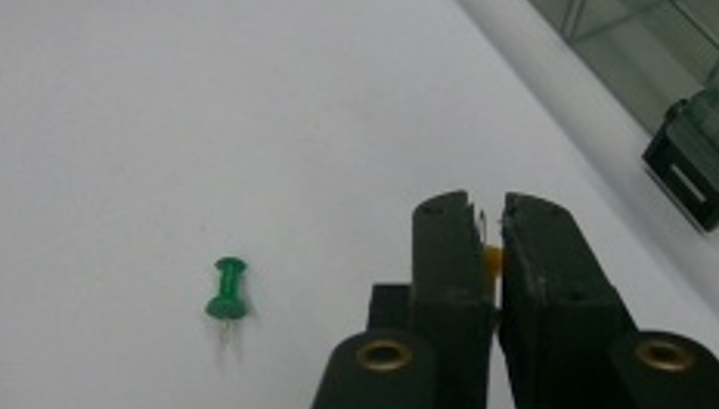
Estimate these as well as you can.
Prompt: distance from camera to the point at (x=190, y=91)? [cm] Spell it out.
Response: Twenty centimetres.

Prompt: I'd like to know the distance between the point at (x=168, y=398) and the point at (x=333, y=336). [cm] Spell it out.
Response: Four centimetres.

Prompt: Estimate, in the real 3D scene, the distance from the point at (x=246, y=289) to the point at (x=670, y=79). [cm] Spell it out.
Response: Twelve centimetres.

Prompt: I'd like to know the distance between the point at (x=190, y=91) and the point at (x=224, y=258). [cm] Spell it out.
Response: Six centimetres.

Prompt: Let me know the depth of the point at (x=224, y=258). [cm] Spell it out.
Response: Sixteen centimetres.

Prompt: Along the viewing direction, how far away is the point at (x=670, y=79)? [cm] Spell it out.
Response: Sixteen centimetres.

